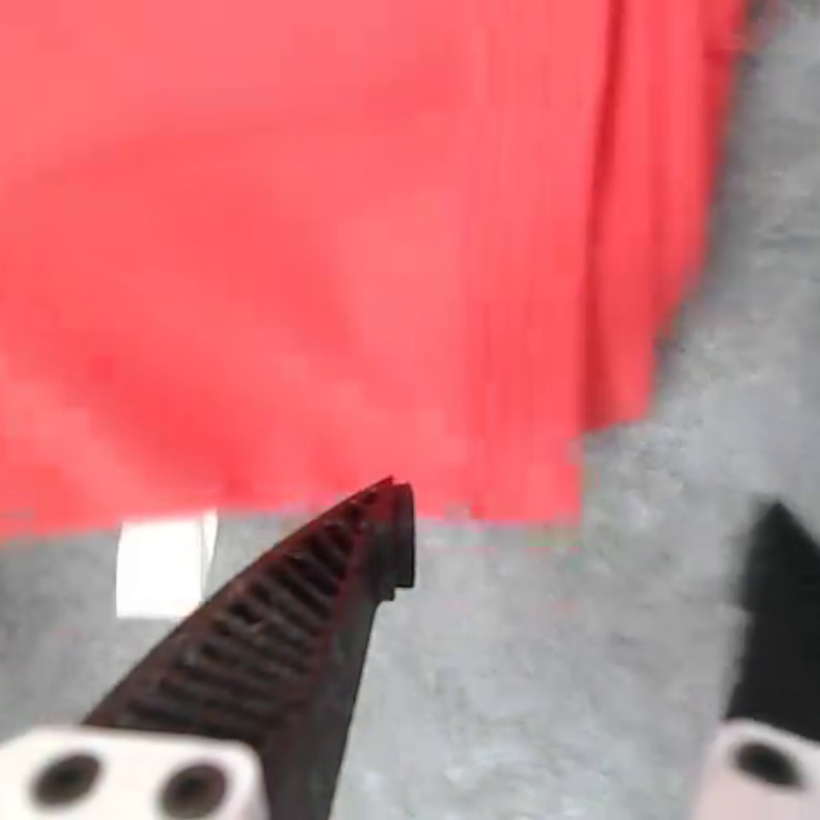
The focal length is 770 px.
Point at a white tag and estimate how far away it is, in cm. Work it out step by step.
Location: (166, 564)
Endpoints: (117, 566), (210, 566)
Apparent size = 210 − 117 = 93 px
True size ≈ 2.2 cm
Depth = focal length × true size ÷ apparent size = 770 × 2.2 ÷ 93 = 18.2 cm
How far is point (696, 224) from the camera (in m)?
0.142
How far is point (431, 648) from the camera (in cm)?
18.7
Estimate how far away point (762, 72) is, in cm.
13.1
